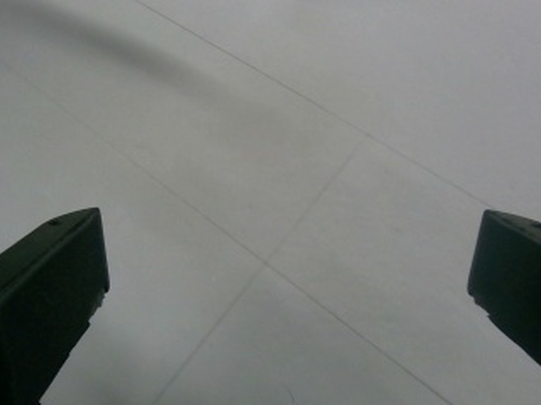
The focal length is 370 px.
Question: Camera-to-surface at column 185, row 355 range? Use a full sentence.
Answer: By my estimate, the surface at column 185, row 355 is 16.3 cm from the camera.

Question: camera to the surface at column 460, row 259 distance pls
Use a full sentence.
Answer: The z-distance from the camera to the surface at column 460, row 259 is 18.2 cm.

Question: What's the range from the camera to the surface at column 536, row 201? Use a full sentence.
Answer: Along the camera's viewing axis, the surface at column 536, row 201 is 19.4 cm out.

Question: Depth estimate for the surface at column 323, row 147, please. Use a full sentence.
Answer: Measured from the camera, the surface at column 323, row 147 is 20.5 cm away.

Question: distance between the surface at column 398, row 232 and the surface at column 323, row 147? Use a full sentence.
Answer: Measured in 3D, the distance from the surface at column 398, row 232 to the surface at column 323, row 147 is 6.0 cm.

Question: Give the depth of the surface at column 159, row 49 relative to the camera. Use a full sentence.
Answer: From the lens, the surface at column 159, row 49 is about 23.3 cm away.

